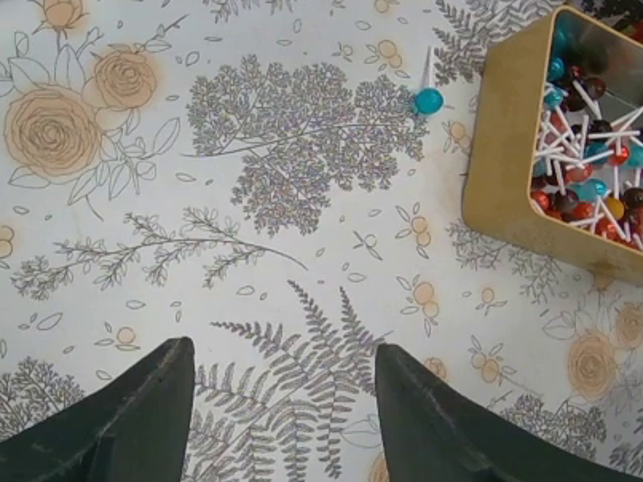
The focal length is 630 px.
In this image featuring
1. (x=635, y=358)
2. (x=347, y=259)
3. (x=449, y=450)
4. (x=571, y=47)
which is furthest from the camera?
(x=635, y=358)

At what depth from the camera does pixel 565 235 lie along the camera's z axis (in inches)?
13.11

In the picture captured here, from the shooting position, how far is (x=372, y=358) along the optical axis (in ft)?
1.04

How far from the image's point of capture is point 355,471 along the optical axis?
12.06 inches

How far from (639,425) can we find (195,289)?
0.29 metres

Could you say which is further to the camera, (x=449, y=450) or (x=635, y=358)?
(x=635, y=358)

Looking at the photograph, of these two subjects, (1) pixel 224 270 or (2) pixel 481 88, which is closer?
(1) pixel 224 270

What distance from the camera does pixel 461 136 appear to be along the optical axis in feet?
1.18

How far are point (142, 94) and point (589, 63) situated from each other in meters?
0.26

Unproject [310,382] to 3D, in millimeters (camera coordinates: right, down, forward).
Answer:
(-6, 69, 302)

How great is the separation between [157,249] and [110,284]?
0.03m

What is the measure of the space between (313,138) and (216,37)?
67 millimetres

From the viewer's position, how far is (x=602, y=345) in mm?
388

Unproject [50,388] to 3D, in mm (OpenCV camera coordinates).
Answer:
(-113, 61, 251)

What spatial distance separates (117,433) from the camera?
86 millimetres

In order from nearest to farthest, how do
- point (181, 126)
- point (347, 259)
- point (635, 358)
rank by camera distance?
1. point (181, 126)
2. point (347, 259)
3. point (635, 358)

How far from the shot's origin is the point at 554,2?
0.40m

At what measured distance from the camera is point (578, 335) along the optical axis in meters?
0.38

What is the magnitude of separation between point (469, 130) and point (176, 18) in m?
0.17

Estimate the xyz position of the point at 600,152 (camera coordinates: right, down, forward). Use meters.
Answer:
(0.166, -0.052, 0.384)

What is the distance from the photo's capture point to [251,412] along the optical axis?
0.943 feet

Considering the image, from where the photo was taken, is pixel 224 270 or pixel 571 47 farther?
pixel 571 47

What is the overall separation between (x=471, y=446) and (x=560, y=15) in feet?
1.02
